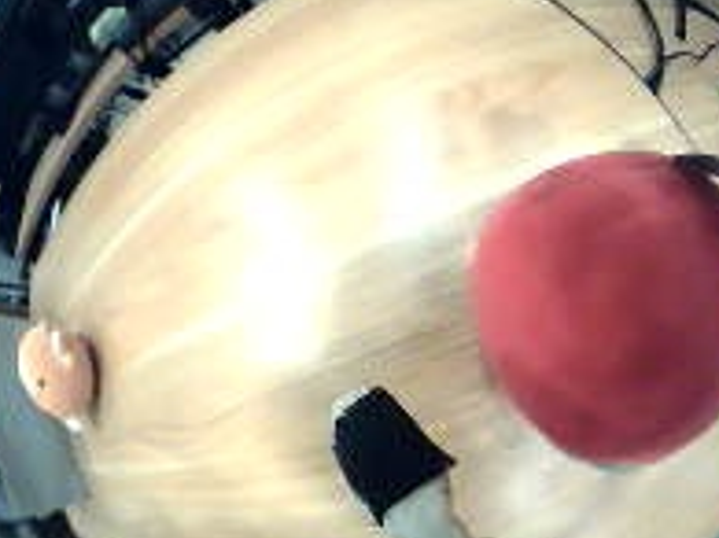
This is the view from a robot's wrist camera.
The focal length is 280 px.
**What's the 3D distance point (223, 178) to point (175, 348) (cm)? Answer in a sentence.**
Point (175, 348) lies at a distance from point (223, 178) of about 15.4 cm.

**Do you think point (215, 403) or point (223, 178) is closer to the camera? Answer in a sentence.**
From the camera's viewpoint, the closer of point (215, 403) and point (223, 178) is point (215, 403).

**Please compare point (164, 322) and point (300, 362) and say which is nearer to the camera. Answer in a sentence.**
Out of point (164, 322) and point (300, 362), closest to the camera is point (300, 362).

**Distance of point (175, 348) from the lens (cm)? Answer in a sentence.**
The distance from the camera to point (175, 348) is 20.9 cm.

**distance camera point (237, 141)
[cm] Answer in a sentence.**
Point (237, 141) is at a depth of 23.1 cm.

